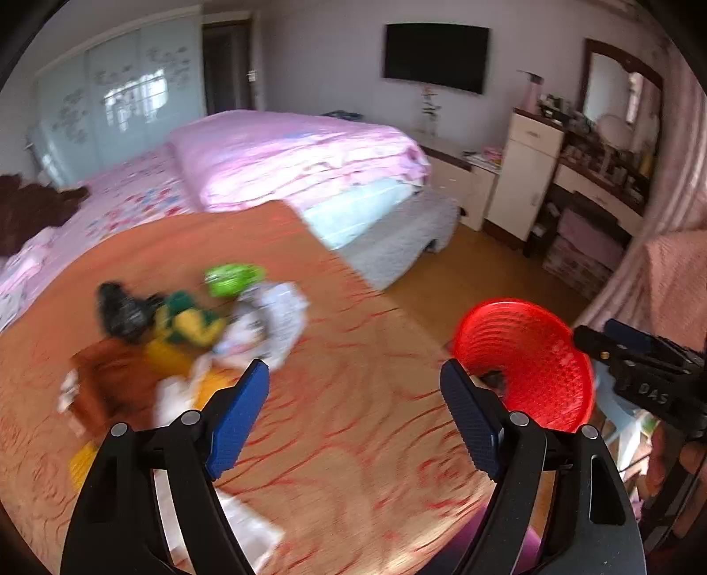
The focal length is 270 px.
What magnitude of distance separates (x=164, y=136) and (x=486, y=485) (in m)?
3.808

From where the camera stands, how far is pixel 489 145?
147.2cm

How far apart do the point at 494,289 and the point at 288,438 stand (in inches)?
47.71

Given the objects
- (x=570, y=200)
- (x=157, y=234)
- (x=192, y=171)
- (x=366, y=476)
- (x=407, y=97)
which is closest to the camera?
(x=366, y=476)

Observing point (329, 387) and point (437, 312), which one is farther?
point (437, 312)

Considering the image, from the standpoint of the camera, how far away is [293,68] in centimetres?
240.4

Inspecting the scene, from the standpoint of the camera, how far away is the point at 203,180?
1.925 ft

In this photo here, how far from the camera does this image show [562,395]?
27.1cm

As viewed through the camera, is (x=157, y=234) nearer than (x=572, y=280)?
Yes

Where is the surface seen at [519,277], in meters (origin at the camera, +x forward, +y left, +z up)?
(1.216, -0.856, 0.091)

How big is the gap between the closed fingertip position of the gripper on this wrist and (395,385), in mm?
75

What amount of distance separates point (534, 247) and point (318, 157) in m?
1.316

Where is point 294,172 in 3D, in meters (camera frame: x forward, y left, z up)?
(0.680, 0.162, 0.334)

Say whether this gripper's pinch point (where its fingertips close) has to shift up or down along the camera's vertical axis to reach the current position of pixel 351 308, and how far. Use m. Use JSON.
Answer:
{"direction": "up", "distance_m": 0.023}

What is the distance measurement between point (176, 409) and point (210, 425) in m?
0.087

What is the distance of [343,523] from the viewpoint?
0.119 meters

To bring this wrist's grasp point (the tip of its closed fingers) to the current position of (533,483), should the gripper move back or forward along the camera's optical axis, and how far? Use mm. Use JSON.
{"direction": "back", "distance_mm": 89}

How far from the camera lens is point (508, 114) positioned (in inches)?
49.12

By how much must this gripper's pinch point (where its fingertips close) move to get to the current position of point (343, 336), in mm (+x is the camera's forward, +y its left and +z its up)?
(91, 8, 1)

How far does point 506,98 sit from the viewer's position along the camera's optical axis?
118.9 cm

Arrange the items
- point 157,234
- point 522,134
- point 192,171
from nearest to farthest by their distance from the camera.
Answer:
1. point 157,234
2. point 192,171
3. point 522,134

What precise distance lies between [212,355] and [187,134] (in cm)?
144.2

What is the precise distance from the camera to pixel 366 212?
0.892 metres

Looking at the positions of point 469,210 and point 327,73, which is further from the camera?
point 327,73

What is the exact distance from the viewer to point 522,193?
117.8 cm

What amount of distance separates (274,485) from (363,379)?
0.100 m

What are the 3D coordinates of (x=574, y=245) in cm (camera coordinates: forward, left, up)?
(110.1, -119.6, 26.8)
